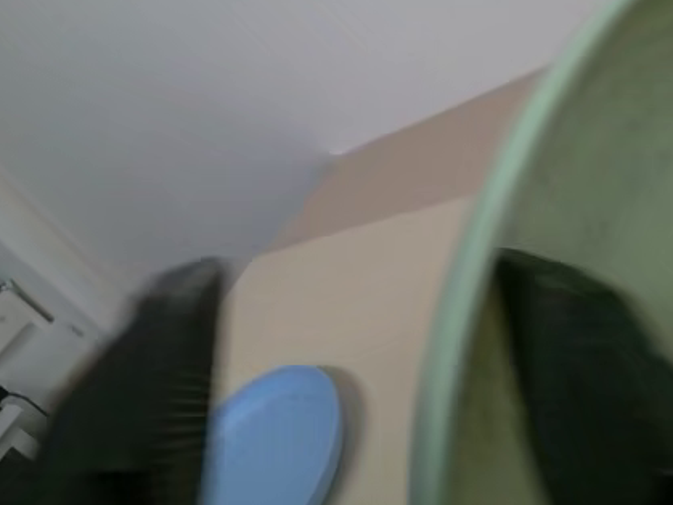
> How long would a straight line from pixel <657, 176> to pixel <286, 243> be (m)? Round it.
0.67 m
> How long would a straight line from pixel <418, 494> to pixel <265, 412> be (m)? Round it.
0.46 m
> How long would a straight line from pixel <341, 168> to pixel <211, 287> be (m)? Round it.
0.78 m
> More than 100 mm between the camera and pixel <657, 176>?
yes
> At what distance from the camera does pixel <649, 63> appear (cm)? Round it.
12 cm
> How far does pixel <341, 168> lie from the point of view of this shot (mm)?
863 mm
